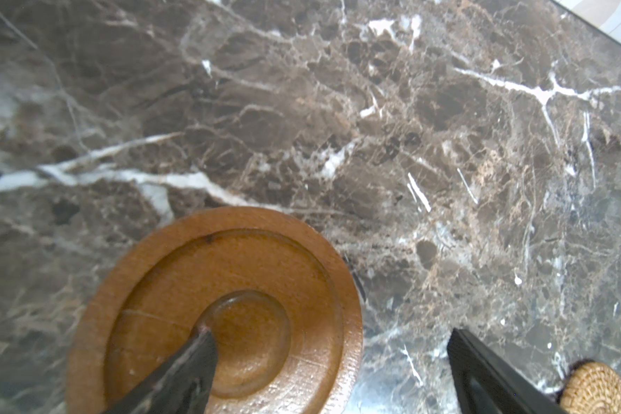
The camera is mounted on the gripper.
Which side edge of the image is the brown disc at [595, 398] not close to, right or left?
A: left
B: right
A
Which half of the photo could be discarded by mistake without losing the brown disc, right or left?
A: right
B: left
B
